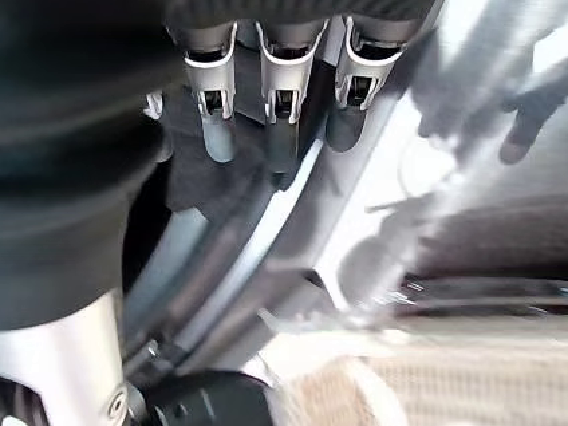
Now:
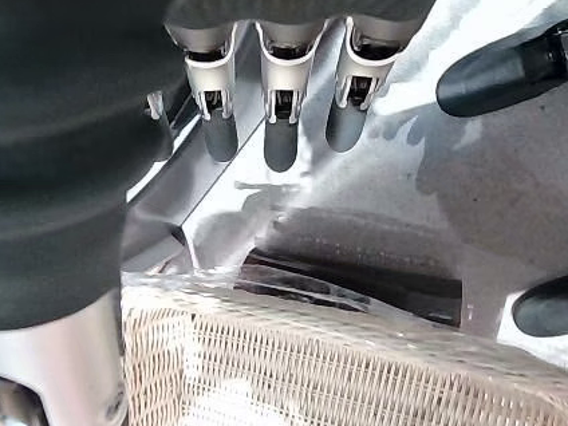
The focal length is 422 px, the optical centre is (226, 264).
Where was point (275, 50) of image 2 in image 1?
on the gripper
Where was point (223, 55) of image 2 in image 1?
on the gripper
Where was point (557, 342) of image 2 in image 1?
out of view
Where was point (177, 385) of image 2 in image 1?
out of view
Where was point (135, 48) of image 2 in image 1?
on the gripper
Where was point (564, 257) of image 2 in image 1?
out of view
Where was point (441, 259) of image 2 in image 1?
out of view
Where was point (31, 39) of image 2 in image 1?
on the gripper
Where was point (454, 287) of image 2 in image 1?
out of view
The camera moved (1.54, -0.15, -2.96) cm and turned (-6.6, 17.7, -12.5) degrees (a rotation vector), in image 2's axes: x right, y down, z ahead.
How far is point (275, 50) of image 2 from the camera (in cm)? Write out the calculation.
Match in image 1: it moves with the camera, so can't triangulate
Depth by eye ≈ 13.7 cm
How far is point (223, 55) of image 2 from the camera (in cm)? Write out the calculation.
Match in image 1: it moves with the camera, so can't triangulate
Depth by eye ≈ 13.5 cm
